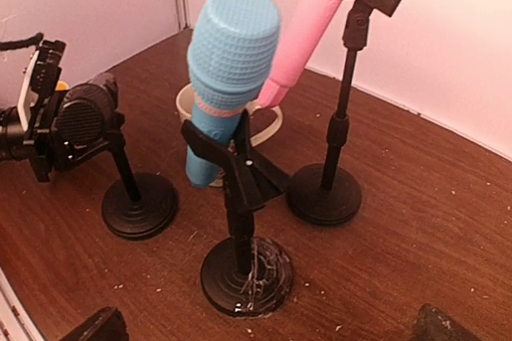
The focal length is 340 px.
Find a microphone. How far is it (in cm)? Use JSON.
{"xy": [236, 32], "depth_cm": 13.9}
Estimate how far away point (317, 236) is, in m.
0.439
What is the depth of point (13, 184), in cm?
48.4
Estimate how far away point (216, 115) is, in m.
0.200
